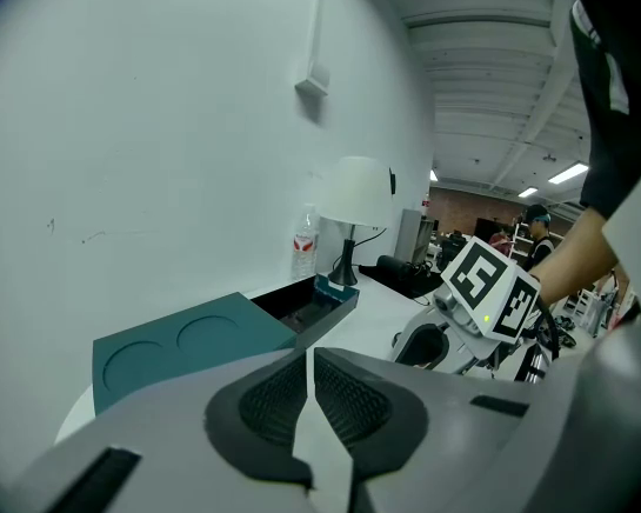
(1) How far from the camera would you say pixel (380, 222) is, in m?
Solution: Approx. 0.440 m.
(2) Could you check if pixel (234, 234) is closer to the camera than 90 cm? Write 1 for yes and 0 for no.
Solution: 1
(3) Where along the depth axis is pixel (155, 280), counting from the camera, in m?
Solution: Approx. 0.253 m.
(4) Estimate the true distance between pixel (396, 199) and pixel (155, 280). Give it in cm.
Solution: Approx. 118.9 cm.
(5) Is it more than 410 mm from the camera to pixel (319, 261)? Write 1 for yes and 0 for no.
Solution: 1
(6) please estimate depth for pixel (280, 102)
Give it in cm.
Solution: Approx. 34.4 cm.
